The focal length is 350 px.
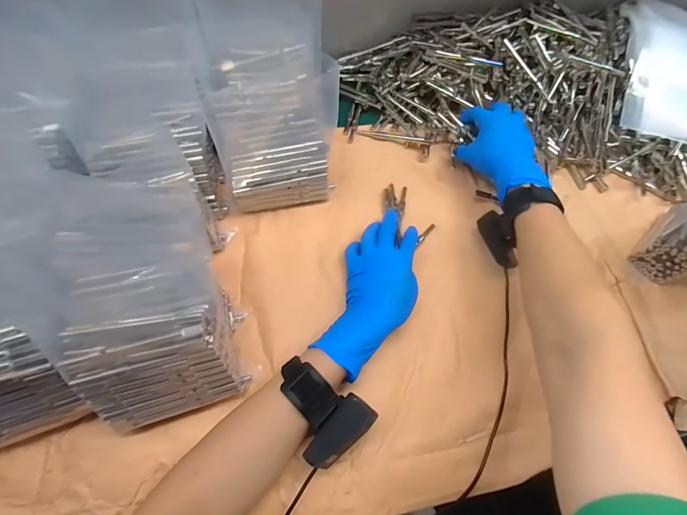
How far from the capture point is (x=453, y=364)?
0.39m

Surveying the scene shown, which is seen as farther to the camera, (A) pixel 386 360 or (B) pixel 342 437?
(A) pixel 386 360

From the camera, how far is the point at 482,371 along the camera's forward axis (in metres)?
0.39

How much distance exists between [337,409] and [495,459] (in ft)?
0.57

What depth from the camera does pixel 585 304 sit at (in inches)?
10.98

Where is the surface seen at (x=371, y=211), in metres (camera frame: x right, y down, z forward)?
(0.038, -0.061, 0.470)

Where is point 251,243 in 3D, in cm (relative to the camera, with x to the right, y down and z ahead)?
(-11.4, -1.7, 44.5)

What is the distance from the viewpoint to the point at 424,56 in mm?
540

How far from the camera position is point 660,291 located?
0.43 meters

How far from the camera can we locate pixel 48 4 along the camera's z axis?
1.244ft

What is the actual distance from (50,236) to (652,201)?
2.390 feet

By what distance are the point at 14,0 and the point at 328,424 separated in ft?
1.74

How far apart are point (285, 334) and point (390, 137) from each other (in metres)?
0.33

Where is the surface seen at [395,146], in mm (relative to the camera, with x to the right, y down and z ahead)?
(77, -163, 521)

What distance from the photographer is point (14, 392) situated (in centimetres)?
29.7

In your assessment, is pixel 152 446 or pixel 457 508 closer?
pixel 152 446

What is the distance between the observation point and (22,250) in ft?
1.06

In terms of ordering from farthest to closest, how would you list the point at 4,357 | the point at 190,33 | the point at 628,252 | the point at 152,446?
the point at 628,252, the point at 190,33, the point at 152,446, the point at 4,357

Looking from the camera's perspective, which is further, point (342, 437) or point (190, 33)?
point (190, 33)

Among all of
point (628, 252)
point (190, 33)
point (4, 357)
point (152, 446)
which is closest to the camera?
point (4, 357)

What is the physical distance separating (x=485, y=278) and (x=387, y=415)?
0.21 m

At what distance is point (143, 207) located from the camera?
0.34 metres

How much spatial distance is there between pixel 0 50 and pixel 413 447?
58.9 centimetres
